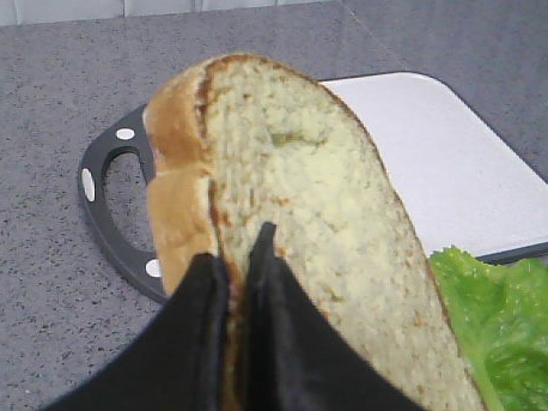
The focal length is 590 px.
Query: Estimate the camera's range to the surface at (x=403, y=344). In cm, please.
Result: About 16.8 cm
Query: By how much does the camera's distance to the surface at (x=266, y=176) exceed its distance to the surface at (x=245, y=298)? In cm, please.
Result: About 2.9 cm
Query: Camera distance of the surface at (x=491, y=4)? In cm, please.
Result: About 76.5 cm
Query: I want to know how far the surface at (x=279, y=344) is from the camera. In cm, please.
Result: About 8.8 cm
